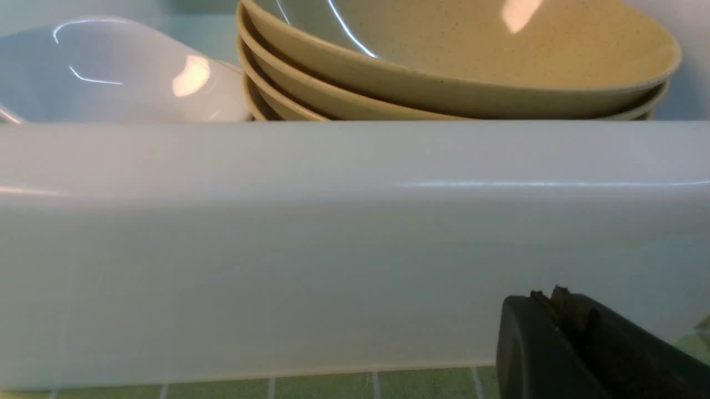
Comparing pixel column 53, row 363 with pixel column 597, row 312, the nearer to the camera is pixel column 597, row 312.
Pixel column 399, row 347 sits 9 in from the camera.
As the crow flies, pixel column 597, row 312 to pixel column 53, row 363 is 8 in.
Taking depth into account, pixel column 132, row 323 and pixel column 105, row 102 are 6 in apart.
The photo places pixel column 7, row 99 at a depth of 9 in.
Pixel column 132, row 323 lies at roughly 7 in from the camera.
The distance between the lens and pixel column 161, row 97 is 12 in.
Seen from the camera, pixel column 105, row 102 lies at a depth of 11 in.
